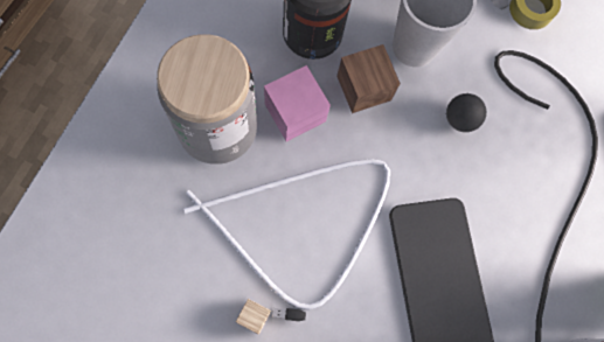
Input: Find the distance between the surface at (474,5) and the plug located at (290,314). Give it in millimeters. Digits only.
Output: 331
Input: Under 800 millimetres from the camera, the surface at (474,5)? Return a boolean.
Output: true
Input: What distance separates the plug located at (290,314) from the camera, in millimeters? Digits only.
Output: 535
Input: Of the surface at (200,4) and the jar located at (208,97), which is a longer way from the camera?
Output: surface at (200,4)
Input: I need the actual distance from the jar located at (208,97) to the surface at (312,100), not the on-screen one. Give it in millimeters. Digits only.
Output: 126
